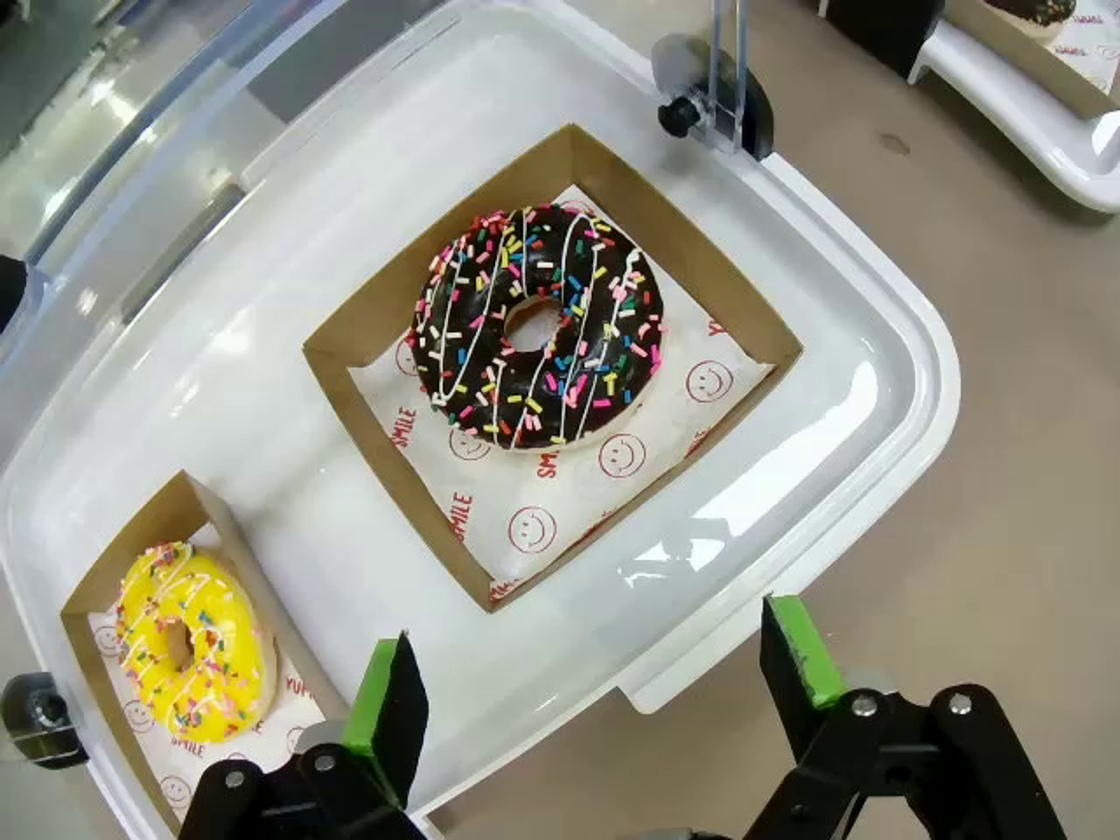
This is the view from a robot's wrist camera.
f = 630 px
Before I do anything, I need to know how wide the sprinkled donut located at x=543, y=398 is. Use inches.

3.5 inches

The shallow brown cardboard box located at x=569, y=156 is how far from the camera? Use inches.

9.5 inches

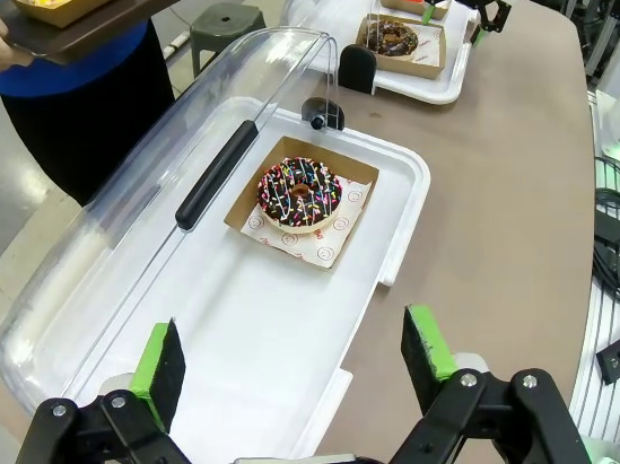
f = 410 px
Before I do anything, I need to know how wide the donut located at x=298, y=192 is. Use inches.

3.6 inches

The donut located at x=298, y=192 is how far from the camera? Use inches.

17.6 inches

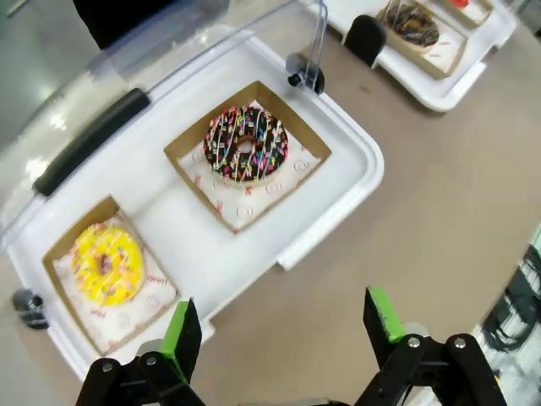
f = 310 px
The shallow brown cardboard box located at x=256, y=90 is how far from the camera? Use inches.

13.8 inches

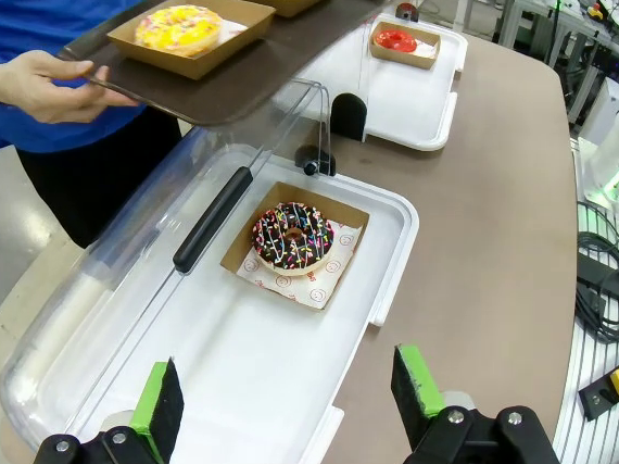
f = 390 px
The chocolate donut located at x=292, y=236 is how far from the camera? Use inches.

17.6 inches

